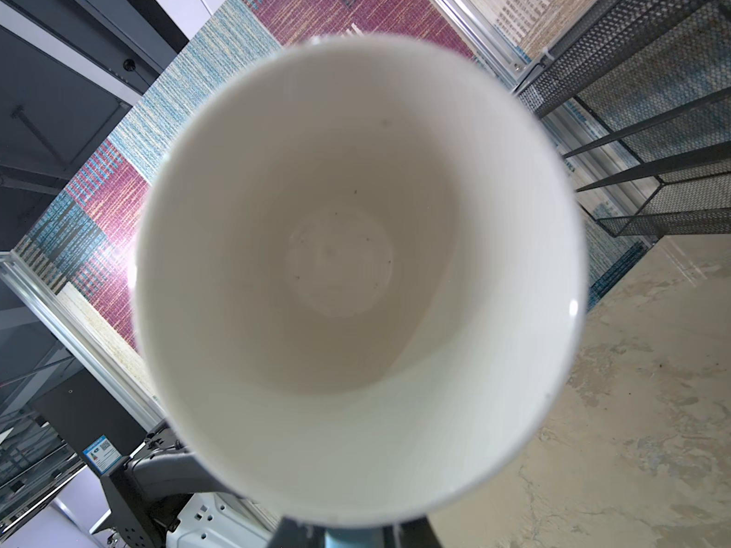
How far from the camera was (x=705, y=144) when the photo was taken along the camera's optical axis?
49.1 centimetres

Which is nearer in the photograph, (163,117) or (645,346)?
(645,346)

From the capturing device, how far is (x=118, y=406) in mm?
738

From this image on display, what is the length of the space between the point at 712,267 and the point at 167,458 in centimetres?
78.5

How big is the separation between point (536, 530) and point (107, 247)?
0.894 metres

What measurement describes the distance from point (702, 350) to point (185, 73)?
0.961 metres

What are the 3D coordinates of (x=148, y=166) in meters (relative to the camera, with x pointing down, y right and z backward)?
(-0.217, -0.468, -0.647)

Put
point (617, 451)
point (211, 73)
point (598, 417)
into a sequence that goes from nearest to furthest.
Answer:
point (617, 451) → point (598, 417) → point (211, 73)

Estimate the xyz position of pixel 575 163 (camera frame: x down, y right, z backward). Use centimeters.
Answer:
(-21.5, 43.4, -66.6)

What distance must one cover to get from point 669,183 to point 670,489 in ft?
1.540

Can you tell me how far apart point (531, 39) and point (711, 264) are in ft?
1.481

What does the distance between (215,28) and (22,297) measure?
0.695m

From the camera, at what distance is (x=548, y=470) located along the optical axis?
448 millimetres

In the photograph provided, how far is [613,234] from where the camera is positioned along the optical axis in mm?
572

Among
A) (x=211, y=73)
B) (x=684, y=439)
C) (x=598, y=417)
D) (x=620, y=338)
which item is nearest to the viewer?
(x=684, y=439)

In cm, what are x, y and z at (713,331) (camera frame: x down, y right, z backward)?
(6.9, 44.5, -42.1)

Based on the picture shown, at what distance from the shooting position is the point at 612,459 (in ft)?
1.305

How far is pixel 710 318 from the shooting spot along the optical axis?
436 mm

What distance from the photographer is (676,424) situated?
37.5 centimetres

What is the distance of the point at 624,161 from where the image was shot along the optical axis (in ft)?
1.991

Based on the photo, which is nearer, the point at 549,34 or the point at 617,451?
the point at 617,451

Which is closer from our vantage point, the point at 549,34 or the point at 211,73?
the point at 549,34

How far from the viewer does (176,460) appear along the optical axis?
0.344 m
